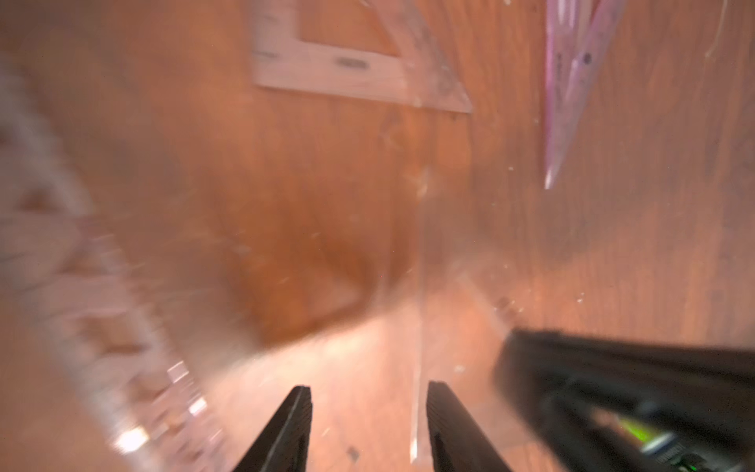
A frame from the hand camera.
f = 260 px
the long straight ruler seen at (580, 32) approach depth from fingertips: 8.7 centimetres
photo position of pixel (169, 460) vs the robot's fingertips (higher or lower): Lower
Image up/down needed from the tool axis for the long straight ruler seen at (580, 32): Up
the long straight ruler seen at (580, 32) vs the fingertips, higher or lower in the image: Higher
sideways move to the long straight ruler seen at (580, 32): Right: 9.6 centimetres
